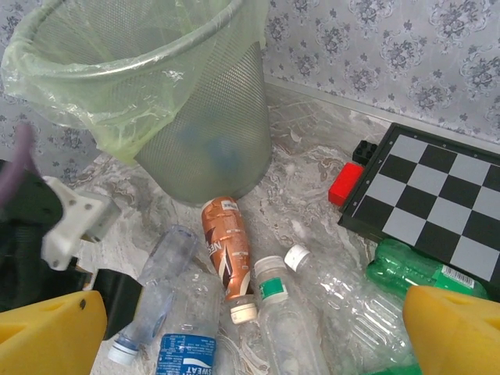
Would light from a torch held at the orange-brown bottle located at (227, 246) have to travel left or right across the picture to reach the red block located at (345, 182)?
right
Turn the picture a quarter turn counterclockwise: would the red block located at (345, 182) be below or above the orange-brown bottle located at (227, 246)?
above
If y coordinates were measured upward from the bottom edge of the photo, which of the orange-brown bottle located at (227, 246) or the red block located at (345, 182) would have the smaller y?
the orange-brown bottle
